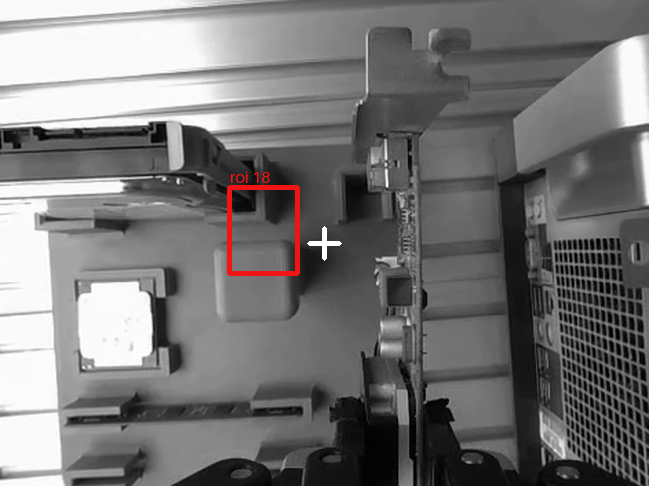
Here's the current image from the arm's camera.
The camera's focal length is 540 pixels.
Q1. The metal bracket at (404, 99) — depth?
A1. About 12.6 centimetres.

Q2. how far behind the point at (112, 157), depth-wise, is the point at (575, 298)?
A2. About 6.7 centimetres.

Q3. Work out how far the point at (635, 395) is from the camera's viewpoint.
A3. About 20.1 centimetres.

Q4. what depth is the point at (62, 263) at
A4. About 34.7 centimetres.

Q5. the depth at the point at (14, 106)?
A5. About 35.8 centimetres.

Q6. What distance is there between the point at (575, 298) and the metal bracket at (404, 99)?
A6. About 17.8 centimetres.

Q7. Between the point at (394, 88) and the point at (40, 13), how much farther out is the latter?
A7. About 23.4 centimetres.

